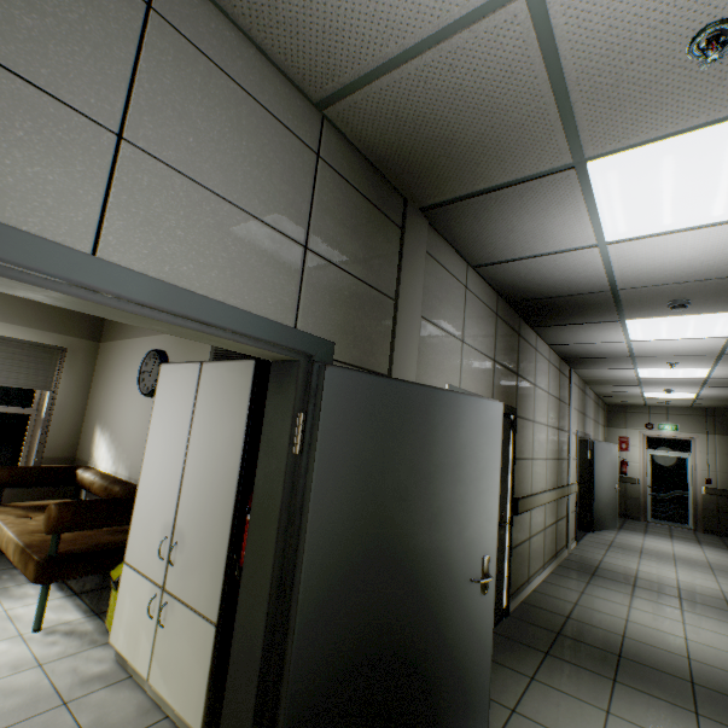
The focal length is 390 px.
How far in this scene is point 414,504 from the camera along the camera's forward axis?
2061 millimetres

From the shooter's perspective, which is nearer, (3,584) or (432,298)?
(432,298)

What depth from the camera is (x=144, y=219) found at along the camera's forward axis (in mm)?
1259

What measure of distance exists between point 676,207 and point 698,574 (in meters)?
6.93

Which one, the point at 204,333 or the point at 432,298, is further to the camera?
the point at 432,298

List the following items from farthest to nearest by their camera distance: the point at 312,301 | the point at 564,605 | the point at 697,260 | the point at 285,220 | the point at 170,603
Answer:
1. the point at 564,605
2. the point at 697,260
3. the point at 170,603
4. the point at 312,301
5. the point at 285,220

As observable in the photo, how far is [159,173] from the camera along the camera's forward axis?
130 centimetres

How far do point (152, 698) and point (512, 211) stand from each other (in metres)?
3.85

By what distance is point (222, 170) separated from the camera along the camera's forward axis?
149 centimetres

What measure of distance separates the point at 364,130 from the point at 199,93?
0.86 m

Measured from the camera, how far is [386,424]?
1.98m

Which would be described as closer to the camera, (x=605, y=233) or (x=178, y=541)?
(x=178, y=541)

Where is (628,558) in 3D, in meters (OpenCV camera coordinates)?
(4.69, 3.46, 6.86)

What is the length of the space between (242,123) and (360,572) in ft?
6.66

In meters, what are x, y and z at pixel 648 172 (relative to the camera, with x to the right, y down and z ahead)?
(1.53, -1.03, 2.09)

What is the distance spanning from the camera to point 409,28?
4.85 feet

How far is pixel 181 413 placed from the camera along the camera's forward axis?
2723 millimetres

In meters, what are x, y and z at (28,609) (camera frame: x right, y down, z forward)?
(-2.83, 2.07, 3.22)

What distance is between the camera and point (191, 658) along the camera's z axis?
7.07 ft

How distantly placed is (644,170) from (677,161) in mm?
140

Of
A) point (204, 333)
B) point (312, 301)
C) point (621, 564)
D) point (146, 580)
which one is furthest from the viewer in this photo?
point (621, 564)

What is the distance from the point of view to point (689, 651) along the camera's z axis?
3.70 metres

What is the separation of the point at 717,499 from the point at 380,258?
12741 mm
